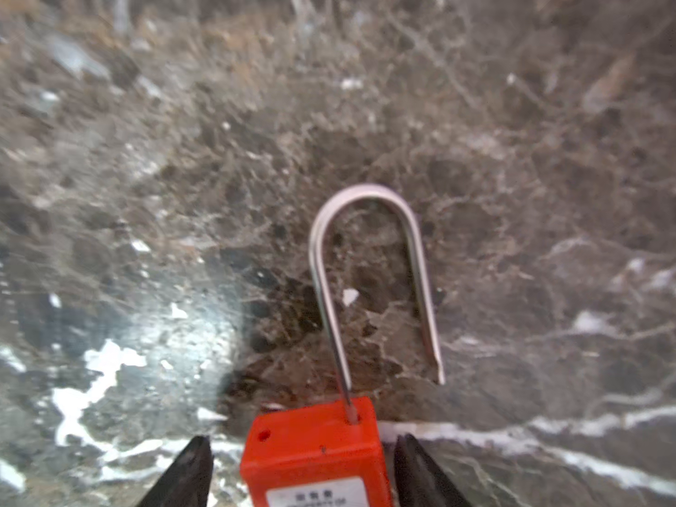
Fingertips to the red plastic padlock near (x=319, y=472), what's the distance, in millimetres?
14

